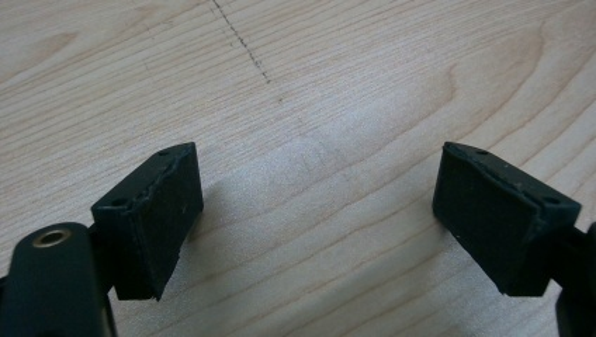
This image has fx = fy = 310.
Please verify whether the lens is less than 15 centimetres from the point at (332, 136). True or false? True
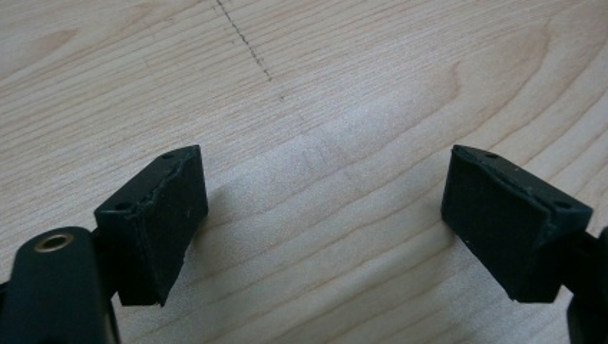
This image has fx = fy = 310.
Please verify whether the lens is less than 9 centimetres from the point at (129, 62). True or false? False
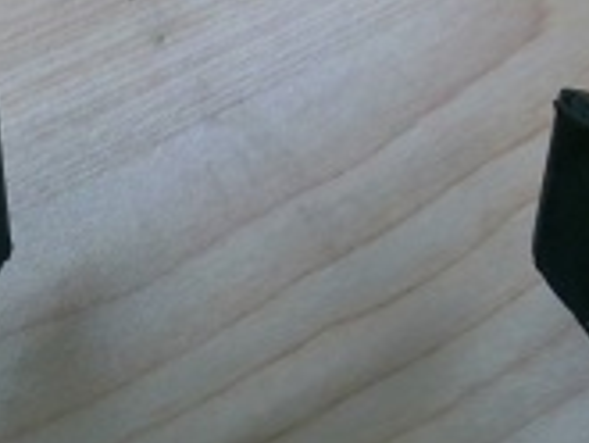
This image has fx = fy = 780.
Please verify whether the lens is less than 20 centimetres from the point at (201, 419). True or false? True
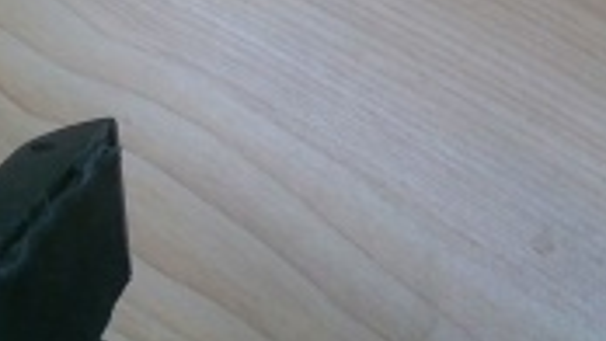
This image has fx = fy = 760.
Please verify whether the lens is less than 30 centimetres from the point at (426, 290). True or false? True
